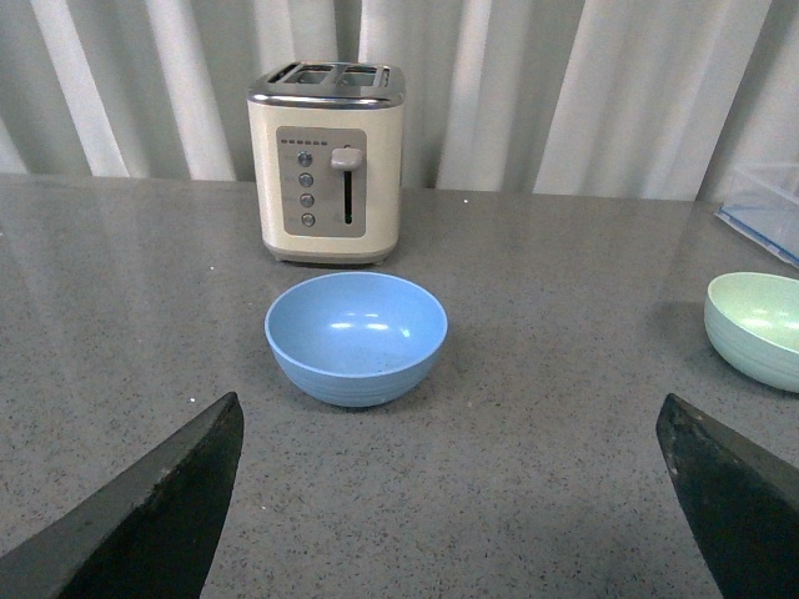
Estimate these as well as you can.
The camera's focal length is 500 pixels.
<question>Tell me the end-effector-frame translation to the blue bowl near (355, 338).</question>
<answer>0.046 metres left, then 0.169 metres down, then 0.281 metres forward</answer>
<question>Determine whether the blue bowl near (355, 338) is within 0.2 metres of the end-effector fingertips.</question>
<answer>nope</answer>
